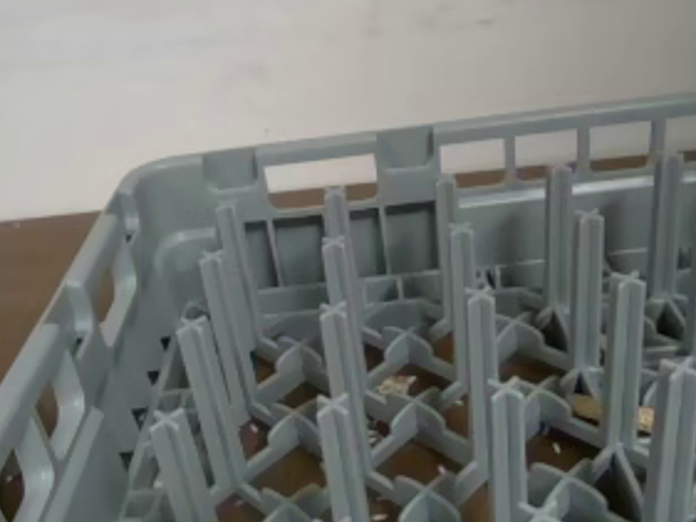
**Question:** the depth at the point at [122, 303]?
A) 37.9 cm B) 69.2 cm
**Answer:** A) 37.9 cm

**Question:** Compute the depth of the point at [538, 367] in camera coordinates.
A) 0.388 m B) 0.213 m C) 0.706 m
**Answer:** A) 0.388 m

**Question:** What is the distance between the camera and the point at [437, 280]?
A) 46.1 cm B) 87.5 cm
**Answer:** A) 46.1 cm

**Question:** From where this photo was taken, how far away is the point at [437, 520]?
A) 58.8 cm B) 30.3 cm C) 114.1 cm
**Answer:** B) 30.3 cm

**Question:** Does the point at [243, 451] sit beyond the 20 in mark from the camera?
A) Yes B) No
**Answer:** B) No

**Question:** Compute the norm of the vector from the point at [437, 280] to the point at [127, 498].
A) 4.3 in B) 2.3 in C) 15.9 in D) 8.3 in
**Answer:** D) 8.3 in

